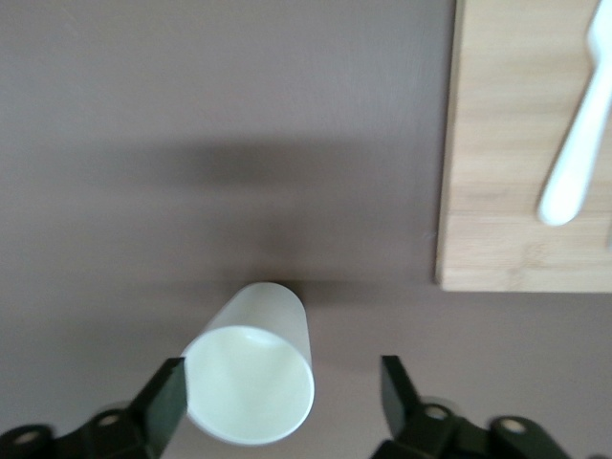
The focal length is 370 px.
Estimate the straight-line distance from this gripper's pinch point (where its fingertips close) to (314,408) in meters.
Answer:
0.160

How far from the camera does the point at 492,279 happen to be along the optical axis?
0.248m

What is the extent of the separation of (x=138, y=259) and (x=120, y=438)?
19.0 centimetres

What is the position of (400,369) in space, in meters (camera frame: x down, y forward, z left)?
(0.051, 0.135, -0.034)

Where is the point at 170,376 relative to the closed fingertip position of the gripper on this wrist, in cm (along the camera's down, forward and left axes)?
(-0.7, -3.0, 3.9)

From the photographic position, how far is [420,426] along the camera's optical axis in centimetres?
10.1

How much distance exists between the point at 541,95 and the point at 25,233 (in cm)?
35.8

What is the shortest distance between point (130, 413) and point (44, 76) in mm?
230

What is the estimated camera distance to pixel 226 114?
0.238m

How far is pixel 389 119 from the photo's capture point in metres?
0.235

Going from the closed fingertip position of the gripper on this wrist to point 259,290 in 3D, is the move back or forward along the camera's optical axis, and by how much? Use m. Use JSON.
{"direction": "forward", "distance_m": 0.088}

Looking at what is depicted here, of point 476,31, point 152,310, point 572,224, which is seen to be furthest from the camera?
point 152,310

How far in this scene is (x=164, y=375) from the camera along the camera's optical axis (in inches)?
5.28

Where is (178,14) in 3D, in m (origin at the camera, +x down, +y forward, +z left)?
(-0.132, 0.223, 0.079)

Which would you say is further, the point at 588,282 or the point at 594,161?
the point at 588,282

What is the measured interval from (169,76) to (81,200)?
0.354 feet

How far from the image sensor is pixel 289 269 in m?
0.266

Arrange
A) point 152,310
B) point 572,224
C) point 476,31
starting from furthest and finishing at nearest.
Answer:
point 152,310 → point 572,224 → point 476,31

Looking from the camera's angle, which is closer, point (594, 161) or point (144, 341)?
point (594, 161)

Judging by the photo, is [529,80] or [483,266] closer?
[529,80]

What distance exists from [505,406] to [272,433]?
195 mm

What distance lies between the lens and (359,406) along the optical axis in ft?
0.971

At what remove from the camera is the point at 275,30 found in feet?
0.732

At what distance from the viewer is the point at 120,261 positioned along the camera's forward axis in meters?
0.270

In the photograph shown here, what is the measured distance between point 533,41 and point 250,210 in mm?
199

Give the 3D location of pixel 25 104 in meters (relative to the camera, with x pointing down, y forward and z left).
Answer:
(-0.083, 0.242, 0.186)

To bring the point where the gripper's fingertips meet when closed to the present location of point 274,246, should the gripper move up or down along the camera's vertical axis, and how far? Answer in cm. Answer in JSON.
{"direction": "up", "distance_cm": 4.9}
